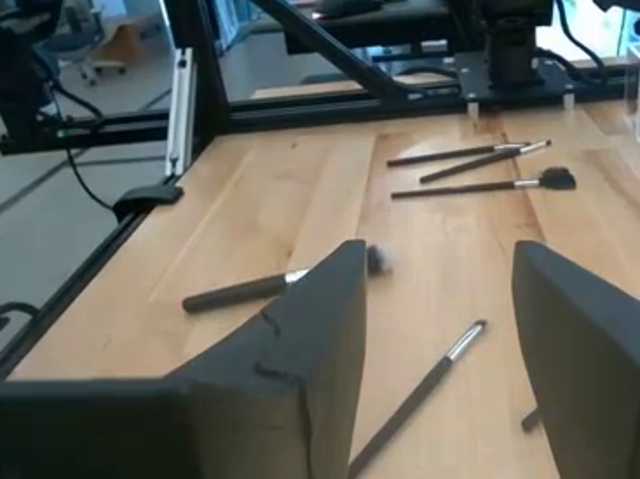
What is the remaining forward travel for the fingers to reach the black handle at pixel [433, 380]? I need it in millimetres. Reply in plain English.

Ignoring sideways offset, the black handle at pixel [433, 380] is ahead of the fingertips along the gripper's axis by 139 millimetres.

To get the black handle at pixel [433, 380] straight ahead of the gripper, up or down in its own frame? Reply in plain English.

To aim directly at the black handle at pixel [433, 380], the end effector must shift, in its own frame, down.

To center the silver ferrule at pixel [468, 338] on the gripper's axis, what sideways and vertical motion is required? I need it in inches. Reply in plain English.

To line the gripper up with the silver ferrule at pixel [468, 338] in its own frame, it should move 1.3 inches to the right and 5.7 inches down.

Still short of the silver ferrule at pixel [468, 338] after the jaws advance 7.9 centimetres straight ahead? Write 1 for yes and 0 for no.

1

